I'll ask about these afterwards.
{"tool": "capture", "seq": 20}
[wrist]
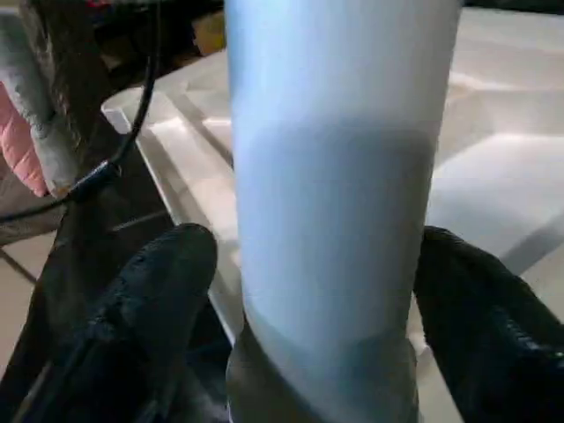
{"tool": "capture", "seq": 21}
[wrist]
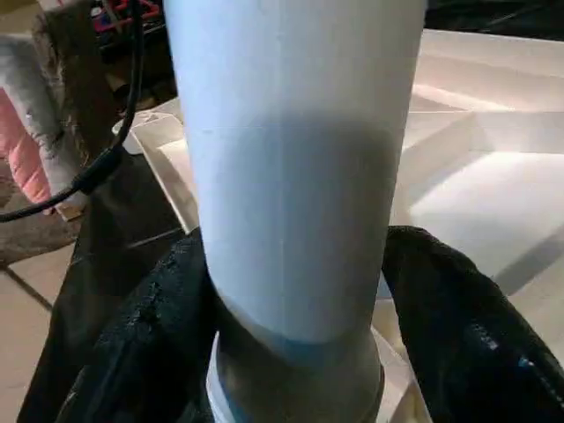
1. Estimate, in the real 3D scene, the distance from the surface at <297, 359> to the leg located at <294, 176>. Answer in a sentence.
Going straight from the surface at <297, 359> to the leg located at <294, 176> covers 45 mm.
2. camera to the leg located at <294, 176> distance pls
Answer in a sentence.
The leg located at <294, 176> appears at a camera distance of 60 mm.
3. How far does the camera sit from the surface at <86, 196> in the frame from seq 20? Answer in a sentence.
In camera coordinates, the surface at <86, 196> in the frame from seq 20 has a depth of 320 mm.
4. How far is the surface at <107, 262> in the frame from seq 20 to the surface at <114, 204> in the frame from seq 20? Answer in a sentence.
From the surface at <107, 262> in the frame from seq 20 to the surface at <114, 204> in the frame from seq 20 it is 73 mm.
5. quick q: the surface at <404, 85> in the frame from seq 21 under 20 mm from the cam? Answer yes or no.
No.
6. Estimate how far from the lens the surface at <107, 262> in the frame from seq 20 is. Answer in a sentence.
The surface at <107, 262> in the frame from seq 20 is at a depth of 256 mm.
